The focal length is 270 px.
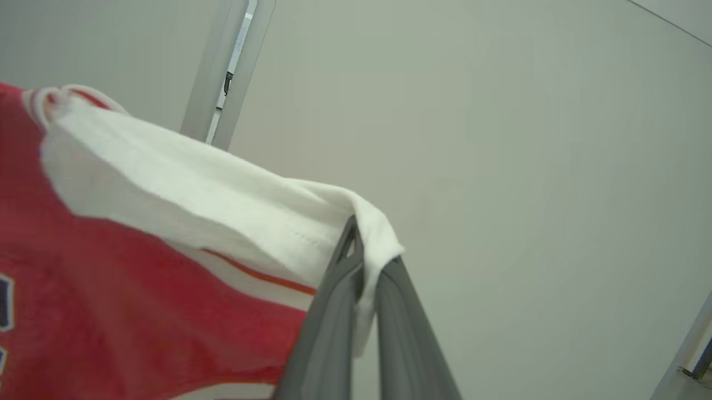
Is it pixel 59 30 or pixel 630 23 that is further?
pixel 630 23

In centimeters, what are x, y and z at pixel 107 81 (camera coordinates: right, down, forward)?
(-44.7, -21.2, 47.6)

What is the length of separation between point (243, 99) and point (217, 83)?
0.052m

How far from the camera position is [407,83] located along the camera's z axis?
20.14 inches

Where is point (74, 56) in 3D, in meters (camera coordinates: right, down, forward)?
(-0.510, -0.260, 0.469)

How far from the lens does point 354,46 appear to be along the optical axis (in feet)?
1.650

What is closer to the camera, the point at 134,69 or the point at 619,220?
the point at 134,69

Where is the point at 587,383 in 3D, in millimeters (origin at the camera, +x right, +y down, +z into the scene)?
(509, 404, 571)

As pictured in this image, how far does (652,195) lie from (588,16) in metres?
0.391

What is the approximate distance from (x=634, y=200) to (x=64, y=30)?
116.0 centimetres

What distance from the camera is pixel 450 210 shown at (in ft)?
1.744

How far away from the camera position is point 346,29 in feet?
1.642

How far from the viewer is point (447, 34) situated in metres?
0.508

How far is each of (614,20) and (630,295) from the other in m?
0.575

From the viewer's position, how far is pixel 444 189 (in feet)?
1.734

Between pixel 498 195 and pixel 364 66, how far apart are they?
1.165 feet

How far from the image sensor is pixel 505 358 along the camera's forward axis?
55.7cm

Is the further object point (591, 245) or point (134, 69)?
point (591, 245)

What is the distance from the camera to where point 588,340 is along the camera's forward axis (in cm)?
56.3

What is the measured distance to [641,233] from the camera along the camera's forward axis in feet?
1.809

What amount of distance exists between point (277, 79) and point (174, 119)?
0.200 metres
